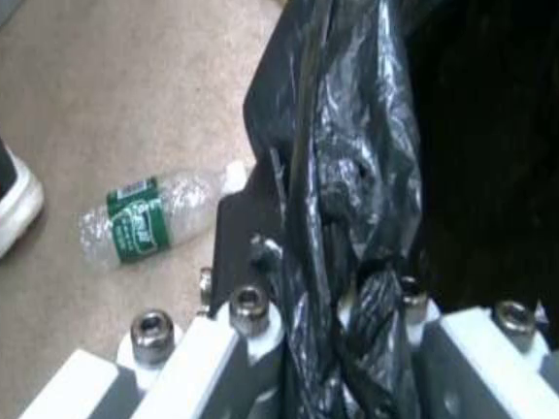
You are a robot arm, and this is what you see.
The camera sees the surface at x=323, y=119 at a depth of 4.2 inches.
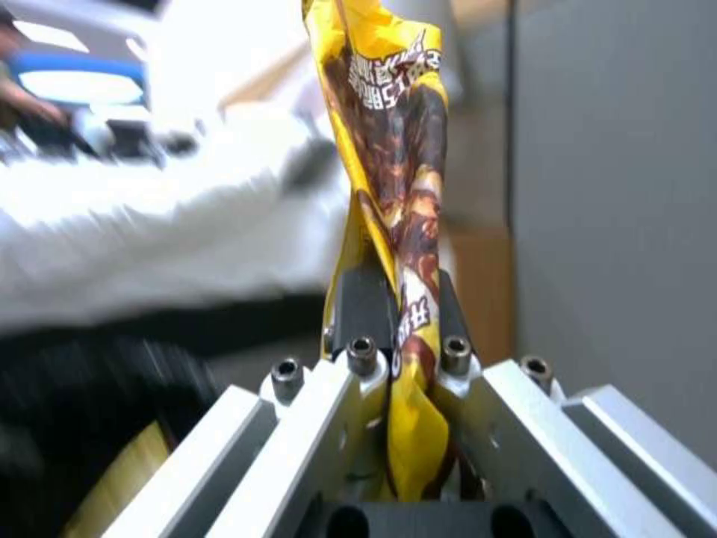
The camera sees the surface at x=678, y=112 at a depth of 30.8 inches.
